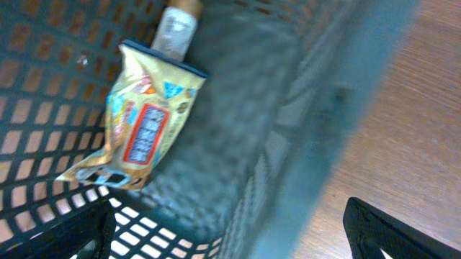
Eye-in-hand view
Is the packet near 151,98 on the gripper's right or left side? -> Left, no doubt.
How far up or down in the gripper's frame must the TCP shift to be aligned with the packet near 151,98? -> Move 2.4 cm down.
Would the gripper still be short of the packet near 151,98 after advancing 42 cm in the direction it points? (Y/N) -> N
